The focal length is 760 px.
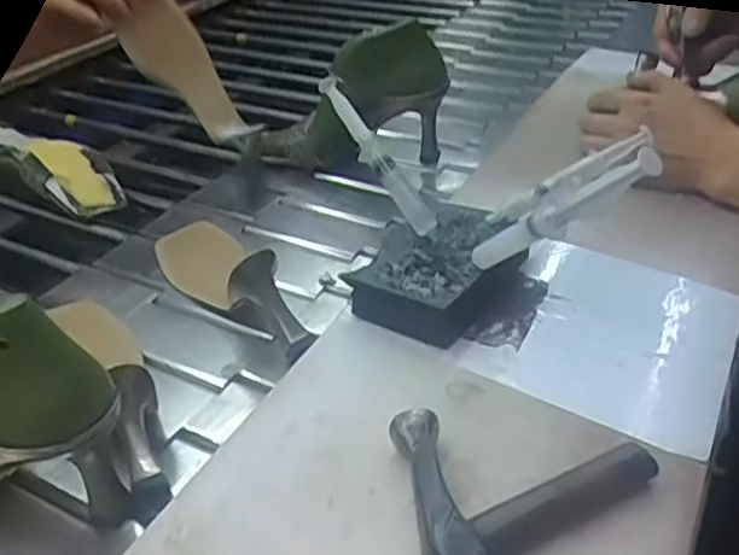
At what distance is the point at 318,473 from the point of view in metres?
0.422

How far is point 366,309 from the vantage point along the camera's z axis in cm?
52.4

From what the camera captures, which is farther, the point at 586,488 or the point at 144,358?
the point at 144,358

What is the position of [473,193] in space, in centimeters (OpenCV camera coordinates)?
(11.1, -8.9, 80.5)

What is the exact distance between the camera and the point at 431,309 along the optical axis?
19.34 inches

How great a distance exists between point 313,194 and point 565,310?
369 mm

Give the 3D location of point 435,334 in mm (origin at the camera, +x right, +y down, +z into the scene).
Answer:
(44, 38, 501)

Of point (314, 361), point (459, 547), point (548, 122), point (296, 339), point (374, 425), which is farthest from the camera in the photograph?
point (548, 122)

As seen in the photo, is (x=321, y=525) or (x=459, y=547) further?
(x=321, y=525)

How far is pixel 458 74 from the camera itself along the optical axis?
117.7cm

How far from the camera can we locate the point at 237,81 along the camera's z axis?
125.0cm

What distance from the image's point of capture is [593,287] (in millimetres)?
551

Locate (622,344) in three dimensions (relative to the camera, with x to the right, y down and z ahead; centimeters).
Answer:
(16.6, 4.4, 49.7)

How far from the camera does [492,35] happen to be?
1342 millimetres

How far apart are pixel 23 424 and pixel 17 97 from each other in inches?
32.38

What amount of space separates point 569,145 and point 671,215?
0.159 metres

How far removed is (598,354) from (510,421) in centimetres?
8.8

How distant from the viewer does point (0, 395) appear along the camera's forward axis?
1.308 feet

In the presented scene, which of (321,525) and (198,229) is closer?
(321,525)

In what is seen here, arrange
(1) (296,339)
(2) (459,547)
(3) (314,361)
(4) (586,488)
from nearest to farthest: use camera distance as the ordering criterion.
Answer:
(2) (459,547)
(4) (586,488)
(3) (314,361)
(1) (296,339)

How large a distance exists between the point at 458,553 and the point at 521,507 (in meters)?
0.047

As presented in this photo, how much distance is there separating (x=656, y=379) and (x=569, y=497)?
0.417 feet

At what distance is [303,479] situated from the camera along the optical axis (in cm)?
42.0
